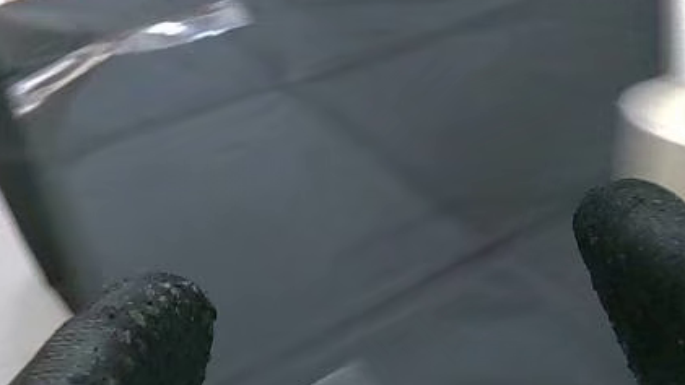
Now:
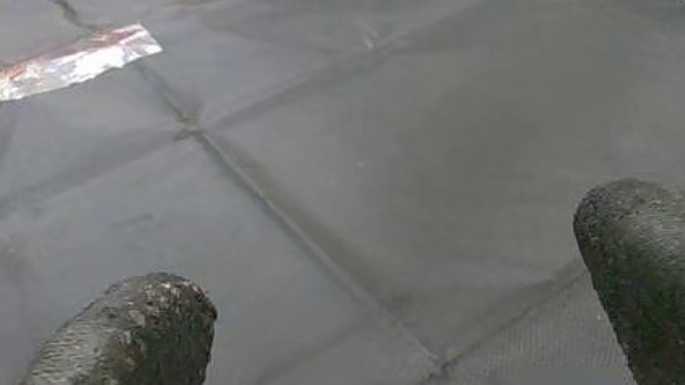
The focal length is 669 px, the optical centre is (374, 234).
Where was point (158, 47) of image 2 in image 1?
[246, 21]
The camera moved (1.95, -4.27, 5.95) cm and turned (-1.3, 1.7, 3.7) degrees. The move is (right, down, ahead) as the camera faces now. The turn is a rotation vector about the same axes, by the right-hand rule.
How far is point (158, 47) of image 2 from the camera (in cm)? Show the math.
Match in image 1: (246, 21)
Lens distortion: small
Without the rotation = (246, 21) rotated by (1.3, -1.7, -3.7) degrees = (210, 12)
Disparity in x = 210 - 158 = 52 px
Pixels from centre = 210 - 374 = -164 px
Depth = (focal length * move right - pixels from centre * move ahead) / disparity = (669 * 1.95 - (-164) * 5.95) / 52 = (1304.55 - (-975.8)) / 52 = 2280.35 / 52 = 43.9 cm
